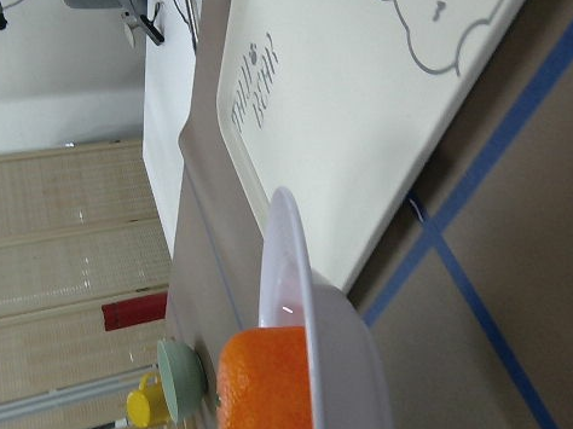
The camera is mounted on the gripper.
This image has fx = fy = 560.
The distance between the lens and the spot at pixel [432, 119] is 27.9 cm.
The spot at pixel [167, 150] sits 143.7 cm from the camera.
The estimated depth of the spot at pixel [326, 52] from the camera is 36.5 cm.
distance from the spot at pixel [326, 52] to the spot at pixel [432, 119] is roughly 11.4 cm
The actual distance between the spot at pixel [75, 163] and the spot at pixel [354, 254] is close to 235.7 cm.
Between the spot at pixel [75, 163] and the spot at pixel [162, 346], the one more in the foreground is the spot at pixel [162, 346].
